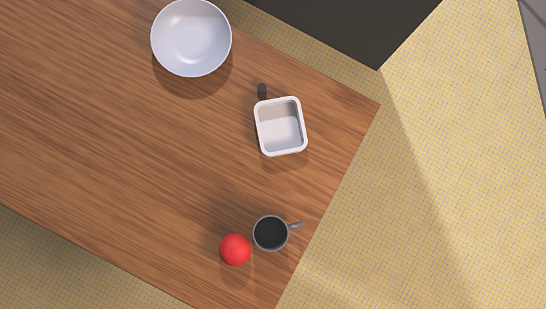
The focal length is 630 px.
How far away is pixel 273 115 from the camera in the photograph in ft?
4.49

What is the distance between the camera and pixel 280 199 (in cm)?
135.5

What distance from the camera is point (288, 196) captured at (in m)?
1.36

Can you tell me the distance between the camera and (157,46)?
4.413 feet

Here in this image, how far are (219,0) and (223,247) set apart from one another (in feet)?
3.43

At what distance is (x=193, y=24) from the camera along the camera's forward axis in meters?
1.38

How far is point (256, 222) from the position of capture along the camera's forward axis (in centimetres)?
123.9

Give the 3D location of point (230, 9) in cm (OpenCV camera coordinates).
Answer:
(-14.1, -47.5, 205.9)

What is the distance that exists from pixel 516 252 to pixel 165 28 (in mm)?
1355

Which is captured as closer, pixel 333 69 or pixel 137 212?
pixel 137 212

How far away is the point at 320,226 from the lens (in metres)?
2.01

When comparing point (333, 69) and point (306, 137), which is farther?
point (333, 69)

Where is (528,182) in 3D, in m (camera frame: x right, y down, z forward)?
(0.836, 0.092, 2.050)

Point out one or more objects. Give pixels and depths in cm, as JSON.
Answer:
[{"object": "bowl", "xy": [190, 37], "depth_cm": 137.5}, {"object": "mug", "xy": [272, 232], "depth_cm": 134.4}, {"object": "tray", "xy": [280, 126], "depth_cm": 136.7}]

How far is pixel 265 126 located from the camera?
136.6 centimetres

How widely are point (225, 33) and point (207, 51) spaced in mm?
58

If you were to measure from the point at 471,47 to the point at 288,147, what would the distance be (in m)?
1.01

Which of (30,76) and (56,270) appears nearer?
(30,76)
